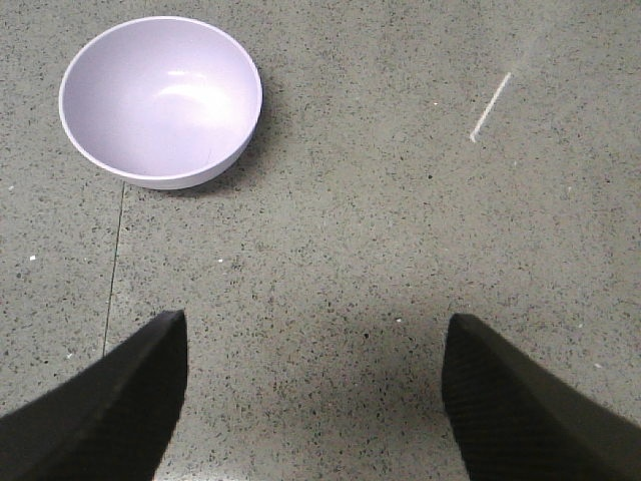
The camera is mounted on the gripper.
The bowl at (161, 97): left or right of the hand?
left
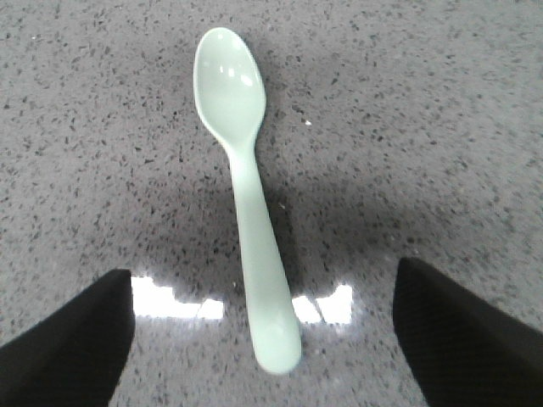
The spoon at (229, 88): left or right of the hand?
left
